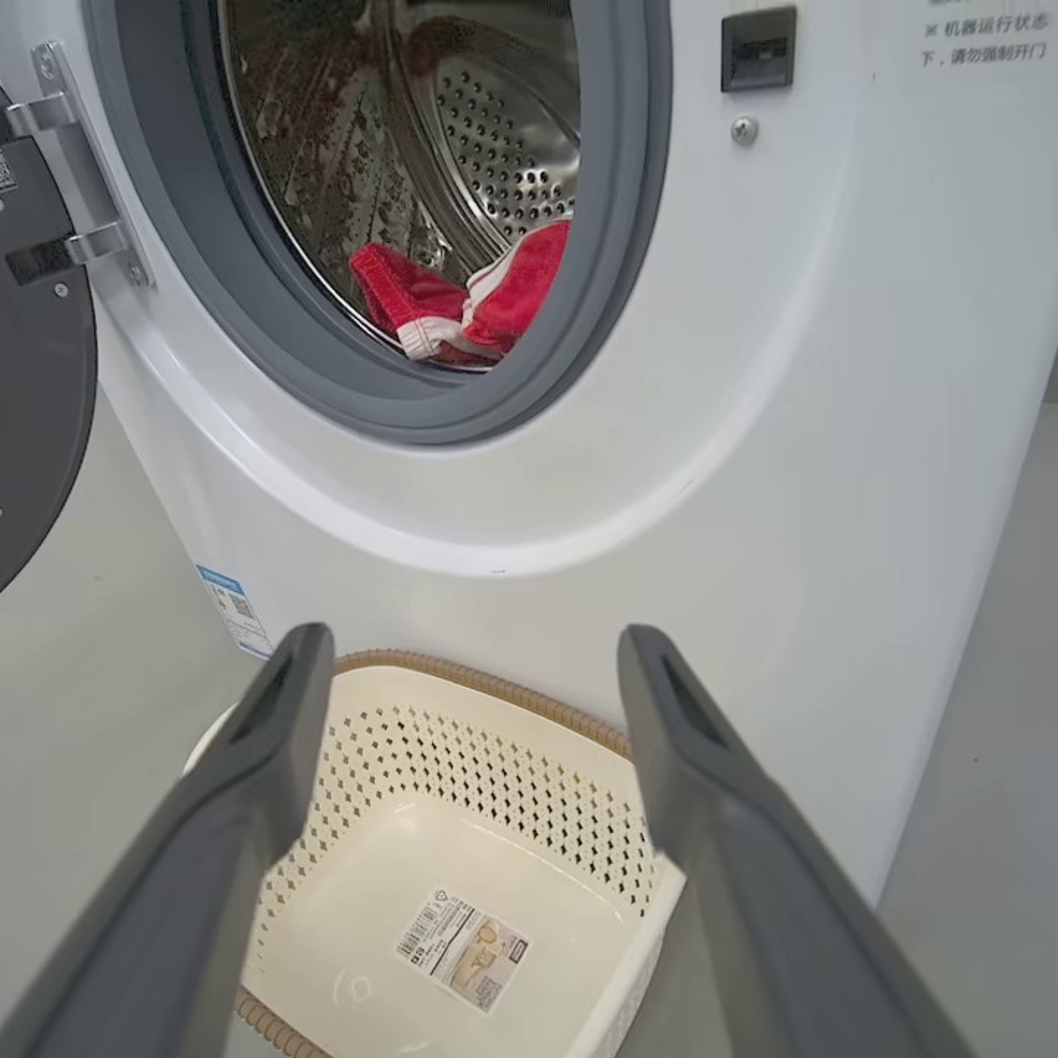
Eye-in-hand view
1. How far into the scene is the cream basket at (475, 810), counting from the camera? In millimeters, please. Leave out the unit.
565
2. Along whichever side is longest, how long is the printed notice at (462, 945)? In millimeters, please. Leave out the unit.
79
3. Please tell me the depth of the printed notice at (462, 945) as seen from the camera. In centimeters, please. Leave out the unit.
49.4
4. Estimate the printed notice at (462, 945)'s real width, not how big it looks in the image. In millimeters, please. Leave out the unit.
53
